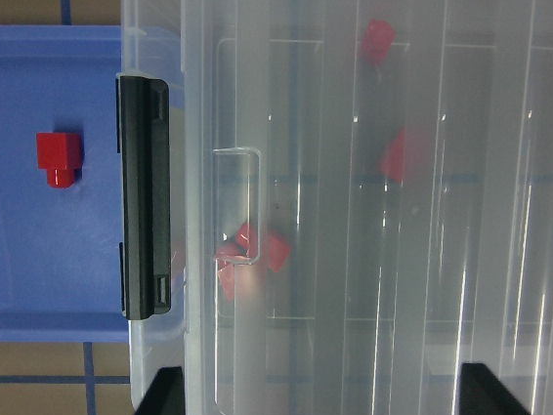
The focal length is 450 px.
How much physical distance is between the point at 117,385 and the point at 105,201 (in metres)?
0.22

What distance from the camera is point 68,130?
489 mm

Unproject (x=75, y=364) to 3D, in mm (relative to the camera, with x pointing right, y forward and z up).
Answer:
(-232, 526, -182)

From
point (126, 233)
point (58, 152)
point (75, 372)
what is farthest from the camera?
point (75, 372)

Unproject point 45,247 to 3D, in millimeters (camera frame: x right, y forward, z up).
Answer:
(-257, 507, -45)

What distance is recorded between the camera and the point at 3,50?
46.9 cm

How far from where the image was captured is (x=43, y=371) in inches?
20.80

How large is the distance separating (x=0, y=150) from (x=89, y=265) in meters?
0.15

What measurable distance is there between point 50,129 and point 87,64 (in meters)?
0.08

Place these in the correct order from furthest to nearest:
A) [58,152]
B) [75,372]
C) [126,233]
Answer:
[75,372] > [58,152] > [126,233]

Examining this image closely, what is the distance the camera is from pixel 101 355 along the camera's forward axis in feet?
1.72

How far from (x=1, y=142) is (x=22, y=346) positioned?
0.762 ft

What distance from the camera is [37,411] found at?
1.759 ft

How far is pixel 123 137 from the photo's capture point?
0.32m

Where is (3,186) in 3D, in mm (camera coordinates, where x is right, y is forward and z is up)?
(-298, 499, 22)

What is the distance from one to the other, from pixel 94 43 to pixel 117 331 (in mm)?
304

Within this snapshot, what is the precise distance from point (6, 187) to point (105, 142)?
0.398 ft

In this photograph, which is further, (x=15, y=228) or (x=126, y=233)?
(x=15, y=228)

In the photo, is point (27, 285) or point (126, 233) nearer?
point (126, 233)

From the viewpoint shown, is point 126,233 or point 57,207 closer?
point 126,233

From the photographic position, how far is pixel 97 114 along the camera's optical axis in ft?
1.60

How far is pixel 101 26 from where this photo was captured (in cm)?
45.5

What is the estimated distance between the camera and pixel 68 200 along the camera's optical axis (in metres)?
0.50
